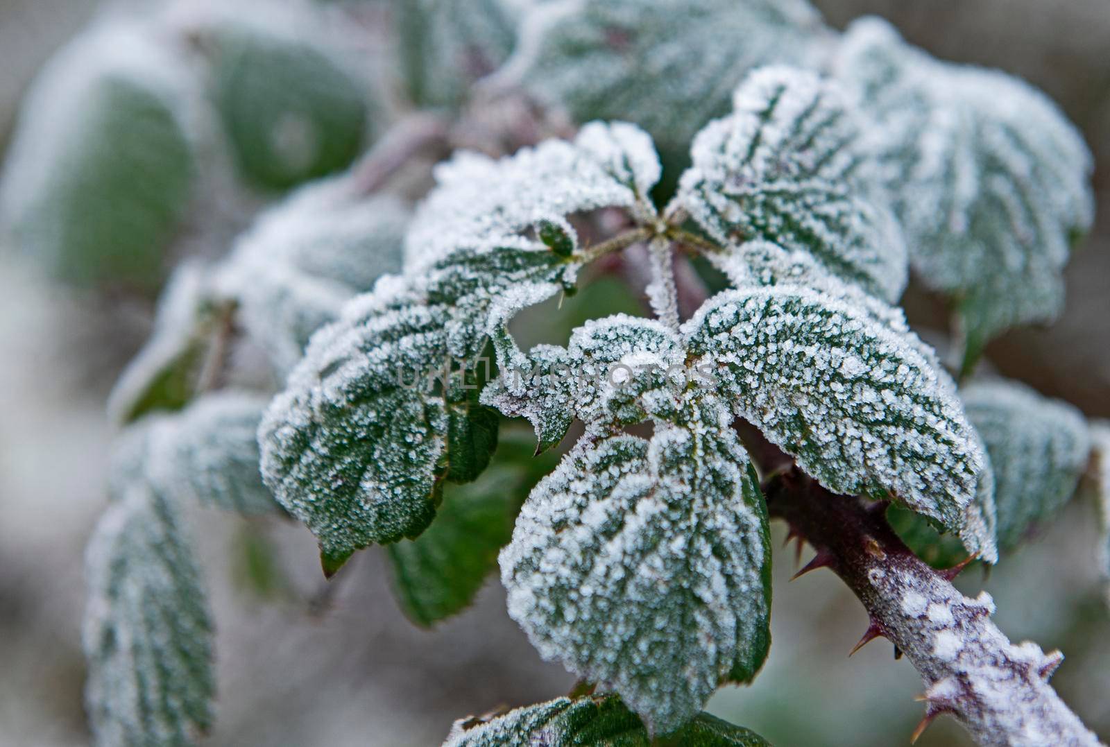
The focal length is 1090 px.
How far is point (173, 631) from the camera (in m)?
0.135
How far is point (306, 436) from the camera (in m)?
0.106
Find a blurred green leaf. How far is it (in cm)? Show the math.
Position in the image: (286, 107)
Edge pixels: (214, 35), (347, 166)
Span in the image = sqrt((347 - 214)^2 + (166 - 35)^2) = 187 px
Physical span ≈ 3.5 cm
Depth = focal length * physical span / span in the image = 1090 * 3.5 / 187 = 20.4 cm
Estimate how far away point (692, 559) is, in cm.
9.5
